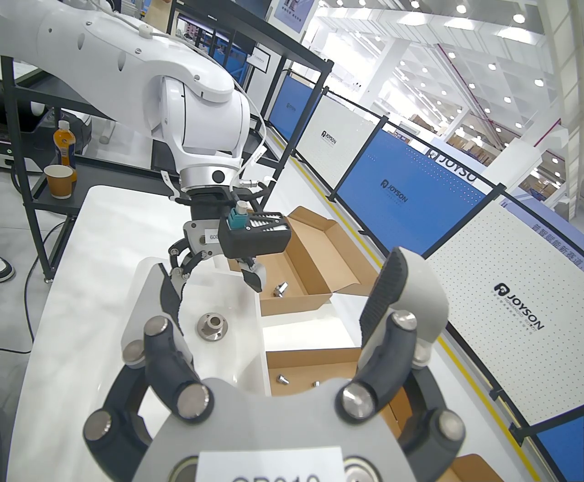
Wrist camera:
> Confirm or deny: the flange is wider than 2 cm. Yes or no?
Yes
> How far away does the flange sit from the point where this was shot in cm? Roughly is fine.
38
